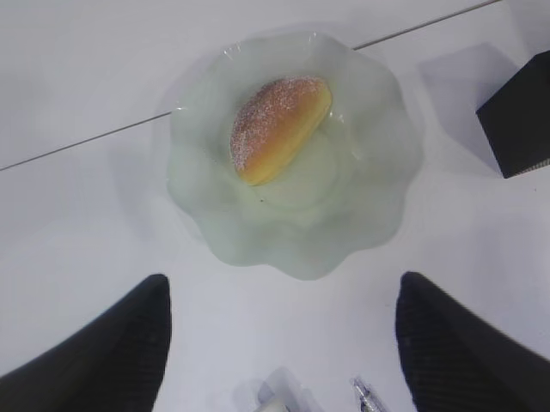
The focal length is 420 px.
<question>Relative to the point where the closed fingertips meet, find the position of the sugar-dusted golden bread roll along the camera axes x right, y down, z forward. Give the answer in cm.</question>
<answer>[0.0, -9.1, 23.4]</answer>
